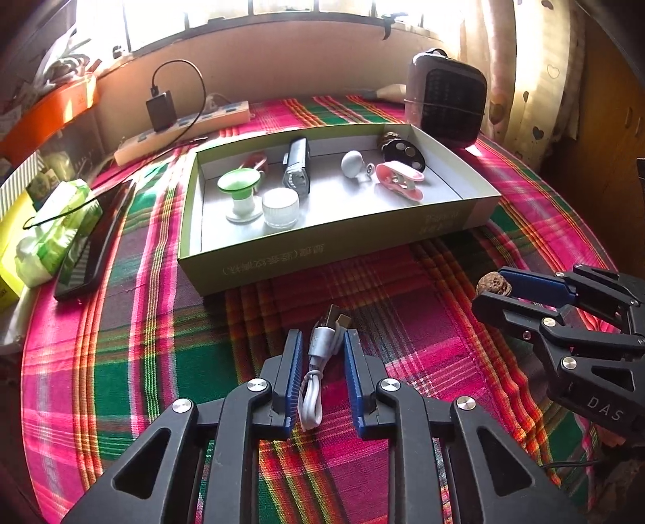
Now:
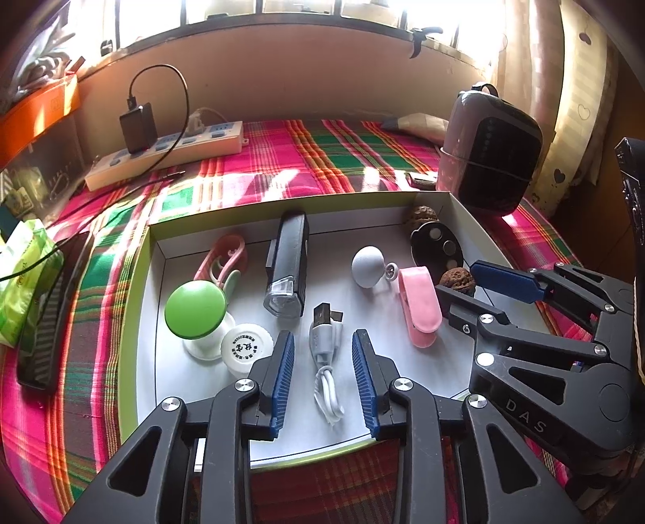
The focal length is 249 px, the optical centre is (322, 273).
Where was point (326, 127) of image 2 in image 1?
[317, 101]
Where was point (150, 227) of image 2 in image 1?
[197, 155]
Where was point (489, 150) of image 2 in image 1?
[439, 93]
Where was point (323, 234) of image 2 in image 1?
[320, 156]
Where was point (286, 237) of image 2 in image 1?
[294, 148]
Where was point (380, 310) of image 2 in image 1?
[364, 189]
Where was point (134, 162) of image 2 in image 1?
[160, 136]
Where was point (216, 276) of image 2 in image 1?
hidden
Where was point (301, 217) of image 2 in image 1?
[304, 139]
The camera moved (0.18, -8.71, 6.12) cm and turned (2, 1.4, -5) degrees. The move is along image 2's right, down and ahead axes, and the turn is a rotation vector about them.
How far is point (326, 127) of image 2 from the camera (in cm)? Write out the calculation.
Match in image 1: (317, 101)
Lens distortion: too large to triangulate
Estimated depth: about 37.1 cm
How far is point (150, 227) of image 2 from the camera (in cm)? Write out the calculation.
Match in image 1: (197, 155)
Lens distortion: too large to triangulate
Estimated depth: about 13.8 cm
